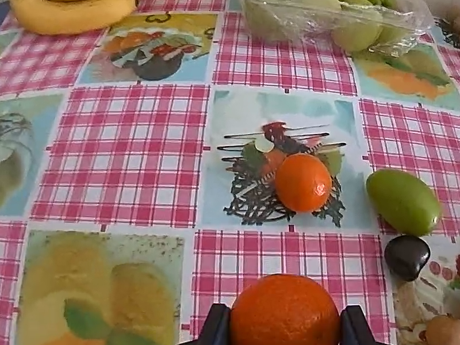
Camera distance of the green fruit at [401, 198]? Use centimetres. It's roughly 22.1 cm from the lens.
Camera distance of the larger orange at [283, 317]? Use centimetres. It's roughly 10.8 cm from the lens.
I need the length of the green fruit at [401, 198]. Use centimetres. Roughly 5.5 cm.
